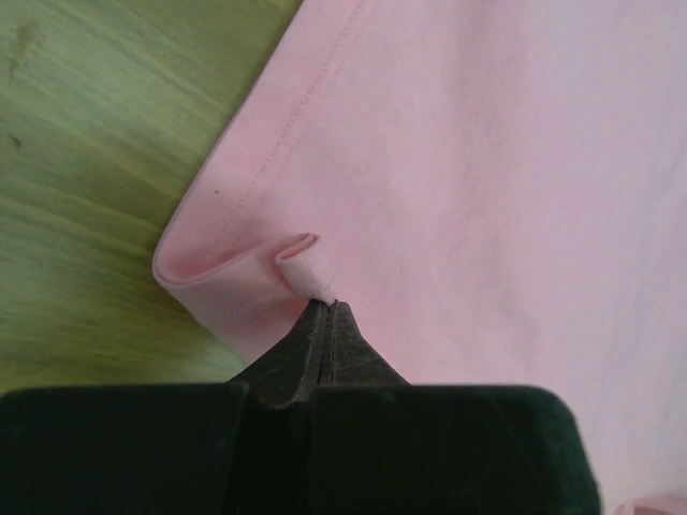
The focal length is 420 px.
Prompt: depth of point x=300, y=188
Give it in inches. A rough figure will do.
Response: 6

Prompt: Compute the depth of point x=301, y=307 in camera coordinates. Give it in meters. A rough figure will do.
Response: 0.16

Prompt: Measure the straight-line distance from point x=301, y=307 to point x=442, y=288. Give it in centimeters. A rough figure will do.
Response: 8

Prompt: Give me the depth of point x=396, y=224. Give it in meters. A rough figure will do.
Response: 0.18

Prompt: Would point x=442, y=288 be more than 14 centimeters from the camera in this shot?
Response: Yep.

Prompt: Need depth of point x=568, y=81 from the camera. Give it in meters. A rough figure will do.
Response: 0.21

